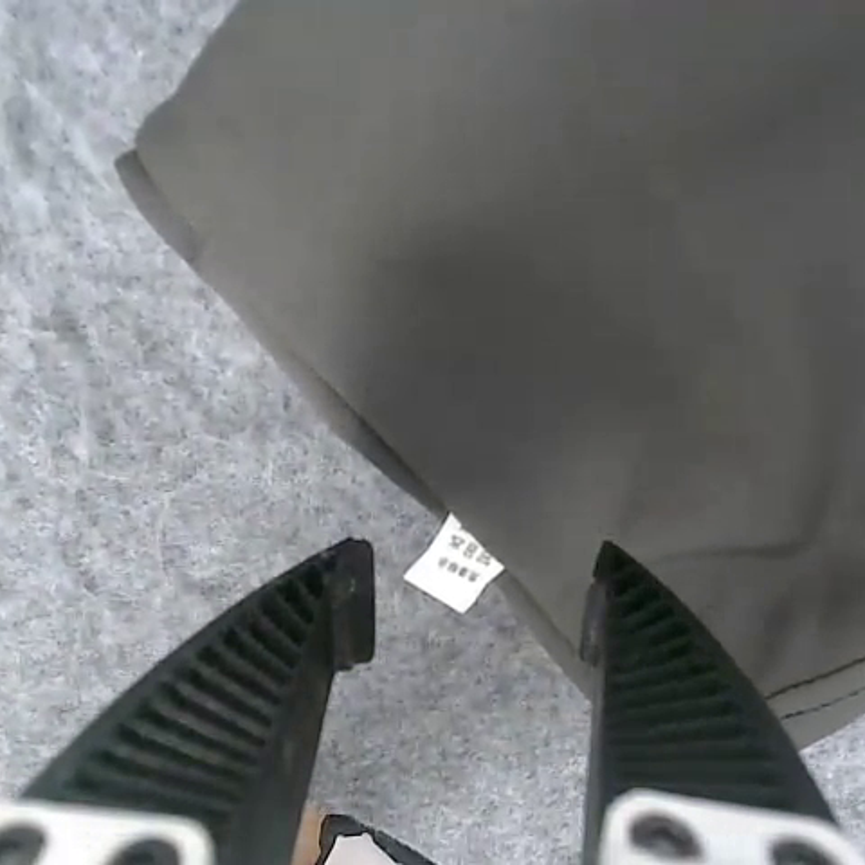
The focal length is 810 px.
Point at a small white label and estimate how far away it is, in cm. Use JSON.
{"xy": [456, 568], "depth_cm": 13.8}
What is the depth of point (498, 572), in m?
0.141
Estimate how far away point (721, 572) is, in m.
0.145
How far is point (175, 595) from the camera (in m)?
0.211
